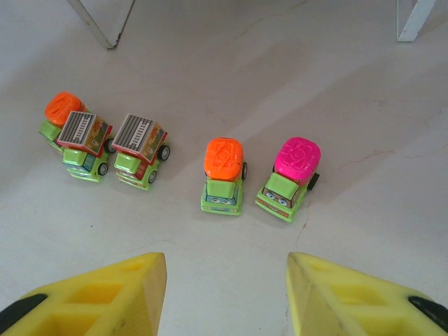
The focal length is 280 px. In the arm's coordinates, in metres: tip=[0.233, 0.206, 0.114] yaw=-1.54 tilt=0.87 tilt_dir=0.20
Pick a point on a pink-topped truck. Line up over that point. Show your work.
Pink-topped truck: at (290, 178)
Spot straight below the gripper: (254, 272)
Gap right in the image ≈ 0.027 m
Gap up in the image ≈ 0.055 m
Image right, in the arm's axes = (cos(yaw), sin(yaw)) = (cos(-1.54), sin(-1.54)) = (0.031, -1.000)
Image up, in the arm's axes = (-sin(yaw), cos(yaw)) = (1.000, 0.031)
Move = gap right * image right + gap up * image up = 0.027 * (0.031, -1.000) + 0.055 * (1.000, 0.031) = (0.056, -0.025) m
New position = tip + move = (0.233, 0.206) + (0.056, -0.025) = (0.289, 0.181) m
Distance to move = sqrt(0.056^2 + (-0.025)^2) = 0.061 m
Lined up to begin with (within 0.02 m)? 0.061 >= 0.02, so no
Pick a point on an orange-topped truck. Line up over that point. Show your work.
Orange-topped truck: at (224, 174)
Spot straight below the gripper: (254, 272)
Gap right in the image ≈ -0.015 m
Gap up in the image ≈ 0.059 m
Image right, in the arm's axes = (cos(yaw), sin(yaw)) = (cos(-1.54), sin(-1.54)) = (0.031, -1.000)
Image up, in the arm's axes = (-sin(yaw), cos(yaw)) = (1.000, 0.031)
Move = gap right * image right + gap up * image up = -0.015 * (0.031, -1.000) + 0.059 * (1.000, 0.031) = (0.059, 0.017) m
New position = tip + move = (0.233, 0.206) + (0.059, 0.017) = (0.292, 0.223) m
Distance to move = sqrt(0.059^2 + 0.017^2) = 0.061 m
Lined up to begin with (within 0.02 m)? 0.061 >= 0.02, so no
